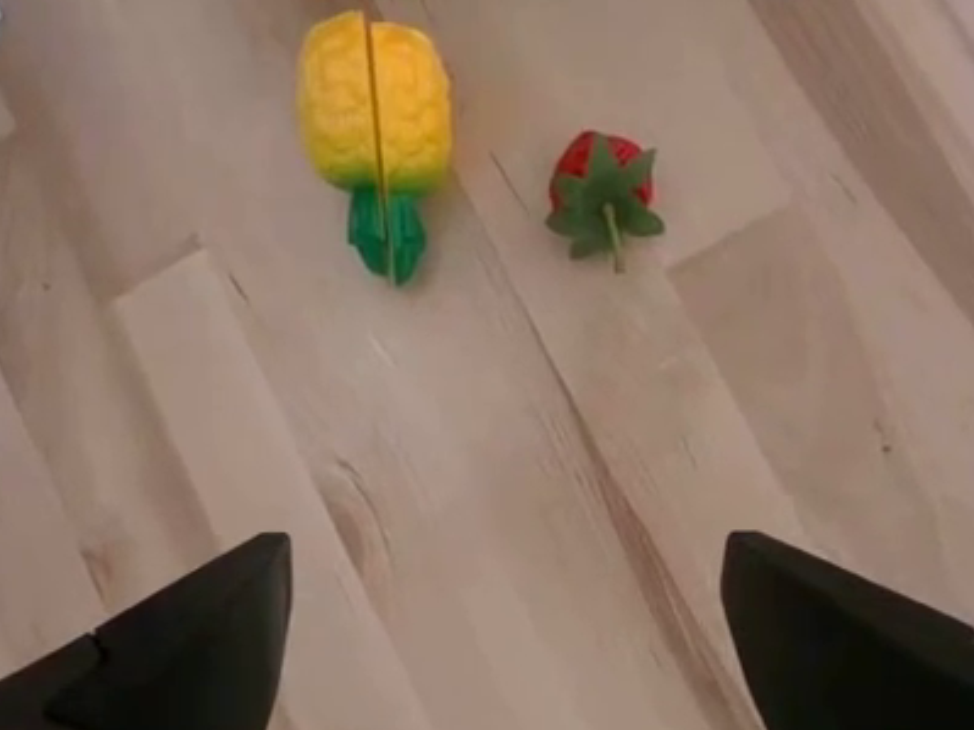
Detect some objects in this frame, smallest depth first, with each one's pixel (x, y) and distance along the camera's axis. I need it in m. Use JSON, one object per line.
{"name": "yellow toy pineapple", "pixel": [374, 118], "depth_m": 0.235}
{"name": "red toy strawberry", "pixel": [601, 189], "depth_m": 0.238}

